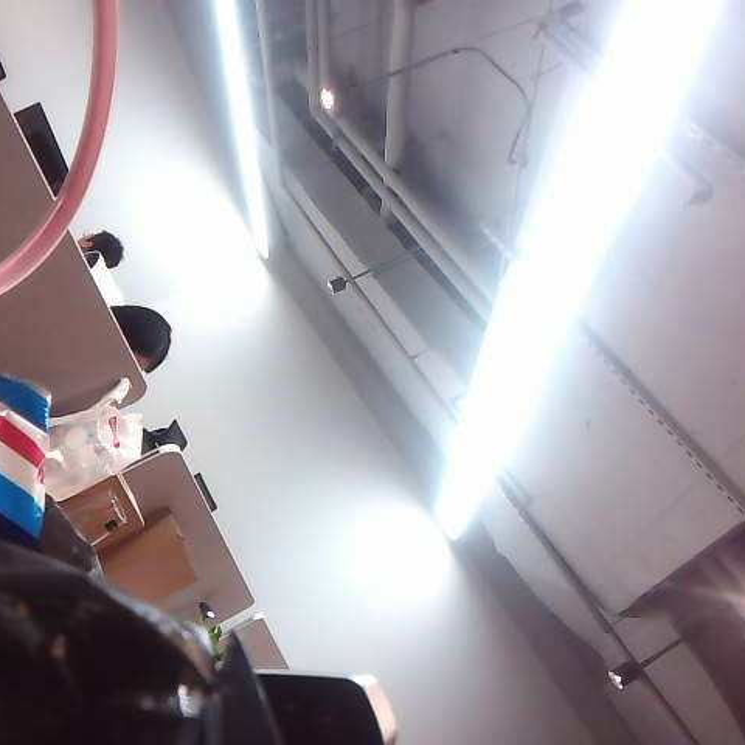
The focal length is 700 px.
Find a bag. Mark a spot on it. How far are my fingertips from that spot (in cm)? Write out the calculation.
Where the fingertips would meet: pixel (212, 657), depth: about 9.5 cm
Bag: pixel (93, 441), depth: about 103.2 cm
Ahead = object depth - fingertip depth = 103.2 - 9.5 = 93.7 cm
Right of the fingertips: about -26.6 cm
Down from the fingertips: about 6.0 cm
Total distance = sqrt(ahead^2 + right^2 + down^2) = sqrt(93.7^2 + (-26.6)^2 + 6.0^2) = 97.6 cm
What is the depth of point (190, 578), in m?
1.519
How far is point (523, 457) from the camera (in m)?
3.982
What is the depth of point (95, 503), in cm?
109.6
